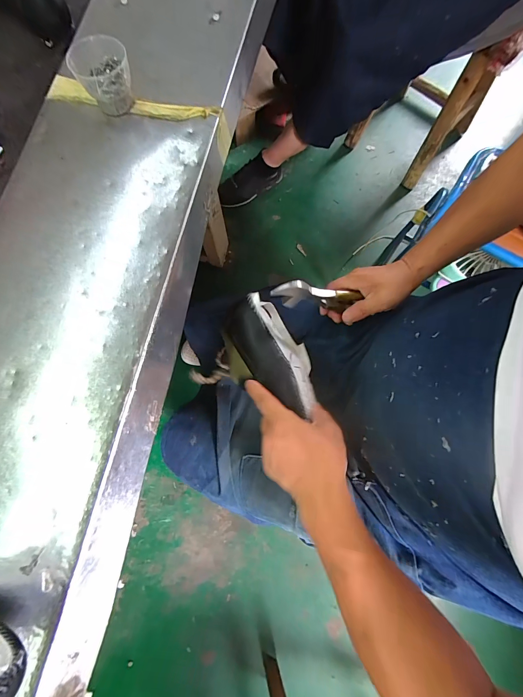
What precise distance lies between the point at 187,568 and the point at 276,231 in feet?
3.744

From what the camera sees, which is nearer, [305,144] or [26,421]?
[26,421]

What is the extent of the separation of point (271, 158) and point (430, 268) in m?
0.788

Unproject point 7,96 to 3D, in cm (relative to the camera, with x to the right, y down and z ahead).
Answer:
(-36.9, -36.6, 43.8)

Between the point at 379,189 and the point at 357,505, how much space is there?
1.139 metres

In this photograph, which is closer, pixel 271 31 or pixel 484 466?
pixel 484 466

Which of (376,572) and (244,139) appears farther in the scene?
(244,139)

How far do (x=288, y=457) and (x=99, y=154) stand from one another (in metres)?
0.418

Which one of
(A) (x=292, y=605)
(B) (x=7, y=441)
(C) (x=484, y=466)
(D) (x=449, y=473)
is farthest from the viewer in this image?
(A) (x=292, y=605)

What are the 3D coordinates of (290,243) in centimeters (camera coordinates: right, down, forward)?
(10.4, -37.7, 108.5)

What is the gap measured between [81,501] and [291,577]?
2.738ft

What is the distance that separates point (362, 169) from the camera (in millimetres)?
1149

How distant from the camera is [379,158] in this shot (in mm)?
1165

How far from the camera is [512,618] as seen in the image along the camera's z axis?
31.4 cm

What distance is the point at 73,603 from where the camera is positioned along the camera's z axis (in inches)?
11.17

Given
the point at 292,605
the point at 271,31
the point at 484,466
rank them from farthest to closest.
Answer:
the point at 292,605 → the point at 271,31 → the point at 484,466

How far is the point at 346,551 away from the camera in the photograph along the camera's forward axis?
260 mm

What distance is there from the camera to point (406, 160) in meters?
1.168

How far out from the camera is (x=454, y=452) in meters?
0.257

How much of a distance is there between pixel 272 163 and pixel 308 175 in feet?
0.721

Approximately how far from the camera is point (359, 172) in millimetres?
1140

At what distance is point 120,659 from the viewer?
0.850 m

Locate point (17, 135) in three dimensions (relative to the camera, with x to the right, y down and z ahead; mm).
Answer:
(-338, -296, 418)
